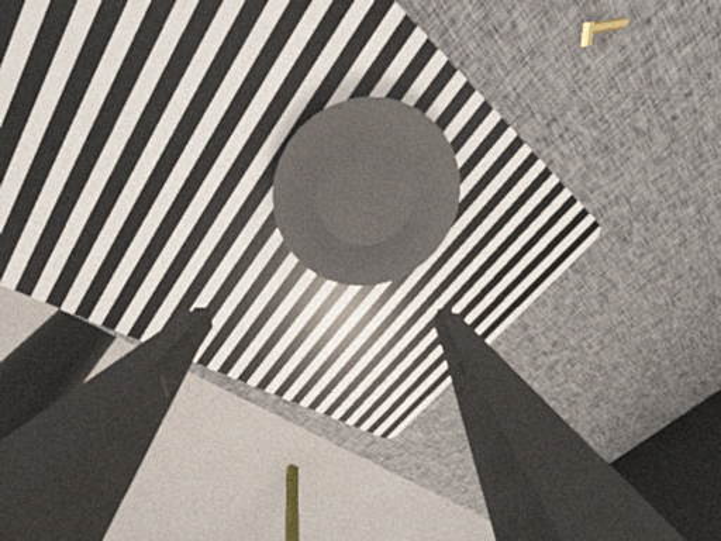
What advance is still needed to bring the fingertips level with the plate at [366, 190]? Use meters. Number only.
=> 0.202
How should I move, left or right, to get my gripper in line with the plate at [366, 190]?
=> right
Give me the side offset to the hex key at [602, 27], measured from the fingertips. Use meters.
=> 0.204 right
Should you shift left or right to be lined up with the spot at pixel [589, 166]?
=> right
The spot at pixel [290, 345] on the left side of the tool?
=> yes
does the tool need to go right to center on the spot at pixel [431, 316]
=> yes
